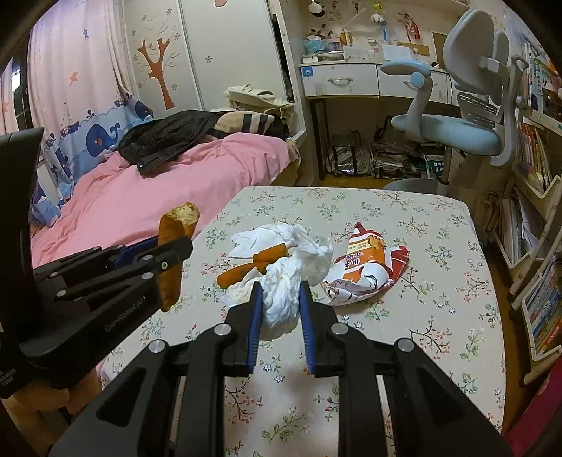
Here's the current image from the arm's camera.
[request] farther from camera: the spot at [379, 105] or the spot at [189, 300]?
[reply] The spot at [379, 105].
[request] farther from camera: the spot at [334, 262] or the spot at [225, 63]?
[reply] The spot at [225, 63].
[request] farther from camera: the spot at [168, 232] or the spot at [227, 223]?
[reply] The spot at [227, 223].
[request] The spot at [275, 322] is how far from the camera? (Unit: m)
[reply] About 0.107 m.
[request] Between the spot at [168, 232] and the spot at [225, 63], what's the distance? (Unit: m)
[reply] About 1.306 m.
